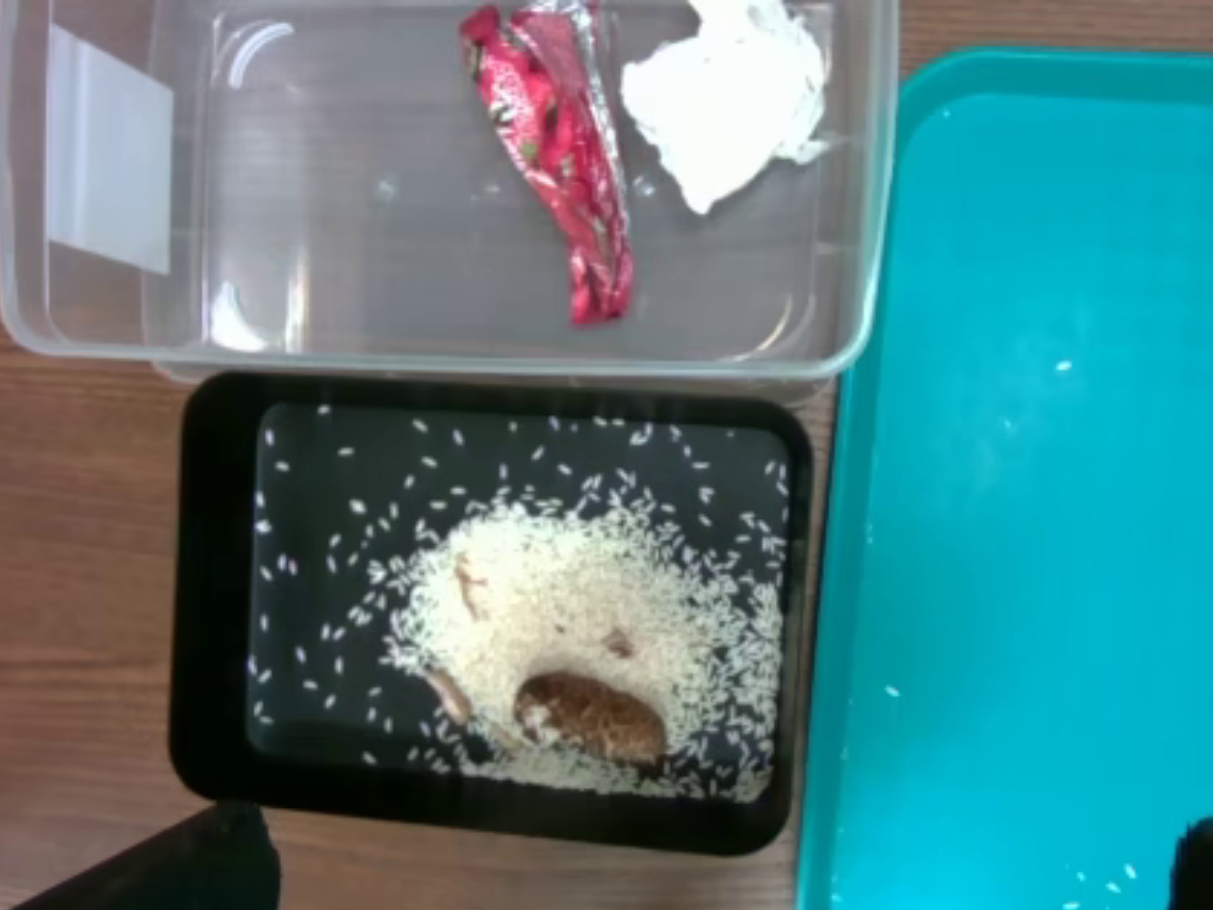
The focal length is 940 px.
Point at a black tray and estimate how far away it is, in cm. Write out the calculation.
Pixel: (226, 605)
Edges: (178, 594), (813, 632)
Apparent size = sqrt((813 - 178)^2 + (632 - 594)^2) = 636 px
Real size ≈ 27.3 cm
Distance from the camera = focal length * real size / apparent size = 940 * 27.3 / 636 = 40.3 cm
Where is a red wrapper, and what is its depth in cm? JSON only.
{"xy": [558, 145], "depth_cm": 39.0}
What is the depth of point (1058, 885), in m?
0.405
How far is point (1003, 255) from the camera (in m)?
0.397
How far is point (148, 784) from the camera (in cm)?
44.6
